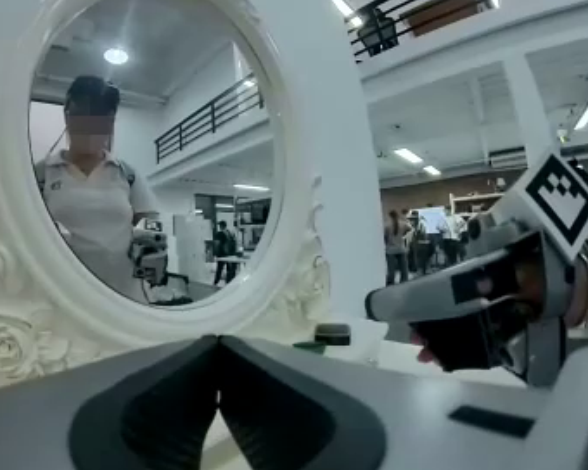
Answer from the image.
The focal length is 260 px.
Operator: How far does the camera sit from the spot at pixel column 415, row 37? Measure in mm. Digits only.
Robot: 2292
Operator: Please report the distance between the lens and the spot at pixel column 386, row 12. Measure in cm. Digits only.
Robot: 259.5
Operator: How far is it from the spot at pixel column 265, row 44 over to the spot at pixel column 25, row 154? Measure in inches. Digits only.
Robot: 18.9
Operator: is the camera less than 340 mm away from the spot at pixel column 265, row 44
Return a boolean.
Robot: false
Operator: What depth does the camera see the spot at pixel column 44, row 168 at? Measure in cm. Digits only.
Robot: 19.1
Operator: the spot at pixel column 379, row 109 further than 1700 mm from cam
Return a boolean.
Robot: true
